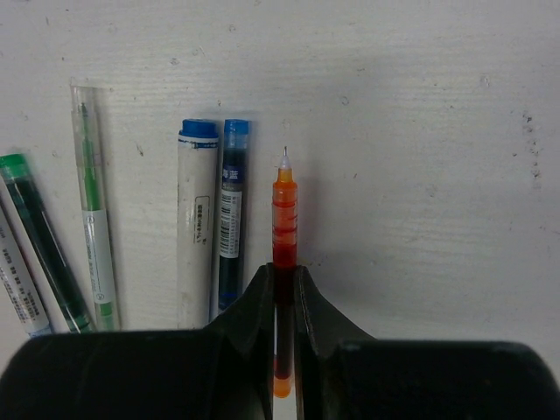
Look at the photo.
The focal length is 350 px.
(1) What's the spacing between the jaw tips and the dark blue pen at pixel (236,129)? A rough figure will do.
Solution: 6 centimetres
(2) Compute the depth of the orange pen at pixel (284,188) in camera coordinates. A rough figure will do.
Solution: 13 centimetres
